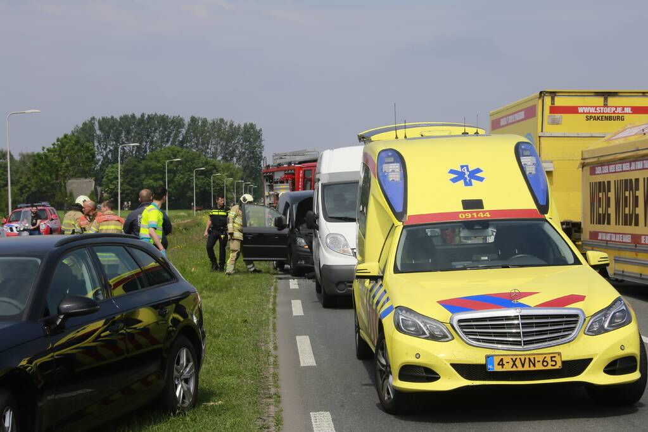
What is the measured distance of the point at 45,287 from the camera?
502 cm

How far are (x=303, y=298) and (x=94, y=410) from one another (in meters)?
10.1

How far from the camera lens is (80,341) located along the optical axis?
506cm

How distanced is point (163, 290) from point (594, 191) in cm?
1129

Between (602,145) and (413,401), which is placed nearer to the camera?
(413,401)

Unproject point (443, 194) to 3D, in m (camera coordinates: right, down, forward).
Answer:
(1.08, -0.19, 7.87)

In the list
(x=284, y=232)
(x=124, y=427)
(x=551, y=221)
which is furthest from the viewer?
(x=284, y=232)

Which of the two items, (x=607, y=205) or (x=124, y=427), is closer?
(x=124, y=427)

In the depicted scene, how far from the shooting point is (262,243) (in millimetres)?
19422

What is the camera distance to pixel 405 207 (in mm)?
7855

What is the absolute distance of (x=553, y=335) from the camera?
6004 mm

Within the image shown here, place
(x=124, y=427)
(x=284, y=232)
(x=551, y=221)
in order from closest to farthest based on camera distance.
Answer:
(x=124, y=427)
(x=551, y=221)
(x=284, y=232)

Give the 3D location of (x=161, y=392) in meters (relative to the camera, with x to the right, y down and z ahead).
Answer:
(-1.14, 1.24, 6.16)

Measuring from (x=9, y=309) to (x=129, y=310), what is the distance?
1.05 meters

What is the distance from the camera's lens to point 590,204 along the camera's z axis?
16.2 metres

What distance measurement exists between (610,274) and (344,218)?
4.68m

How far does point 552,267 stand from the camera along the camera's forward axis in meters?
7.08

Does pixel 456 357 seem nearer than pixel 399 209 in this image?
Yes

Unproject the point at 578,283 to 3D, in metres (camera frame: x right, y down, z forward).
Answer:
(1.90, 0.50, 6.56)

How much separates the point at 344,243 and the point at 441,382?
313 inches

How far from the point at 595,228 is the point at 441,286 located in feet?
33.4

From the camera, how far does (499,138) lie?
27.8 feet

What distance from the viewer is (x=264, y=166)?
44188 millimetres
